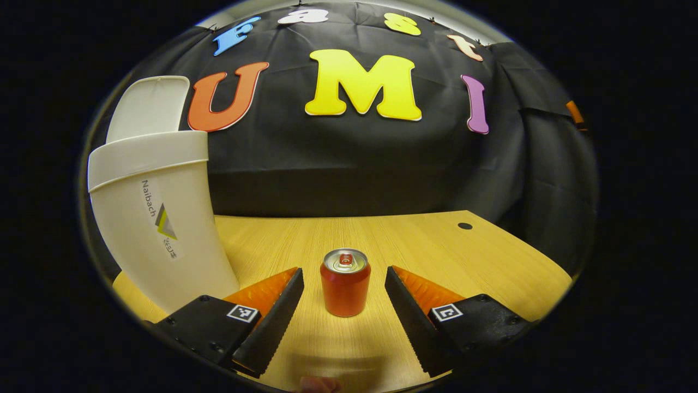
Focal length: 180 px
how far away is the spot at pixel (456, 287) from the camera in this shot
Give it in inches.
9.2 in
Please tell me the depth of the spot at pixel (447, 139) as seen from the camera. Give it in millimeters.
461 mm
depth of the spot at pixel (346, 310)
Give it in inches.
7.3 in
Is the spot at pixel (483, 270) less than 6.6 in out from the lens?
no
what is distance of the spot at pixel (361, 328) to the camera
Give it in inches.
6.8 in
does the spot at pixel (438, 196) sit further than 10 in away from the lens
yes
